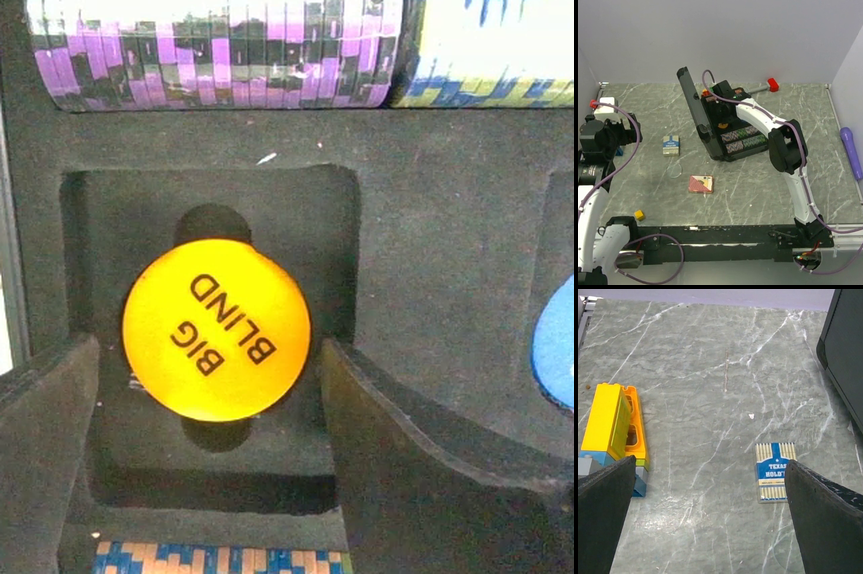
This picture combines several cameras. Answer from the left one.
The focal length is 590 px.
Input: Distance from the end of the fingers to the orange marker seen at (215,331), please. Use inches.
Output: approx 0.2 inches
